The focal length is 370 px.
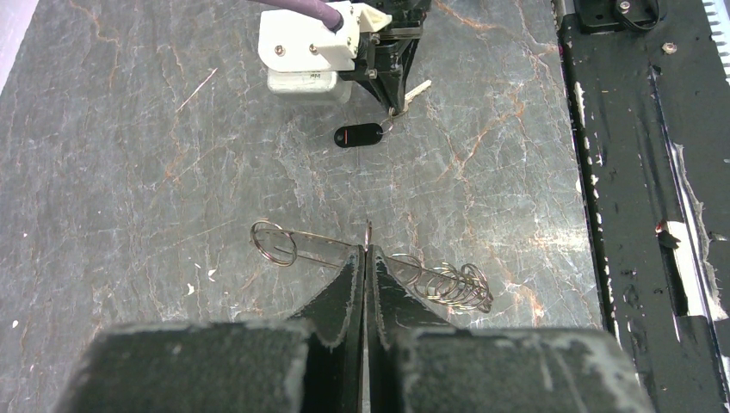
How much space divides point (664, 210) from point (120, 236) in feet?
1.639

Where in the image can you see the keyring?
[443, 282]

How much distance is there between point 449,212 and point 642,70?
210mm

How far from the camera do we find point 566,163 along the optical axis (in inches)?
12.32

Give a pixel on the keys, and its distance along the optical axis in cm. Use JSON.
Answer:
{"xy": [358, 135], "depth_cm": 36.0}

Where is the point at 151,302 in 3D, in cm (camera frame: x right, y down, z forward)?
(-21.0, 9.1, 35.4)

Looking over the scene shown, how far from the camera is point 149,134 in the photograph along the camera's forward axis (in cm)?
42.3

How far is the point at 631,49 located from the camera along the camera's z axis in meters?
0.330

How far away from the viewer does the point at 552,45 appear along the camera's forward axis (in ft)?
1.149

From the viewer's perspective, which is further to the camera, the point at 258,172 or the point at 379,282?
the point at 258,172

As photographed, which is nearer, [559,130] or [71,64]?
[559,130]

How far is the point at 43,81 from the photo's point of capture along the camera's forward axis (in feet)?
1.618

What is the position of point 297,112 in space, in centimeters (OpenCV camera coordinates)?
(-7.7, -10.0, 38.8)

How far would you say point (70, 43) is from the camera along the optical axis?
1.664ft

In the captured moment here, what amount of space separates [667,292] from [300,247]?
0.953 ft

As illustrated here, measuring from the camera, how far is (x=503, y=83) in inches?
13.72

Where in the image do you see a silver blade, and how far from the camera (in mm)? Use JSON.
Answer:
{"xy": [416, 89], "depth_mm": 365}

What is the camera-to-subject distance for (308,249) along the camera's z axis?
0.338 m

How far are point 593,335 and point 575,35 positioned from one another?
39.8cm
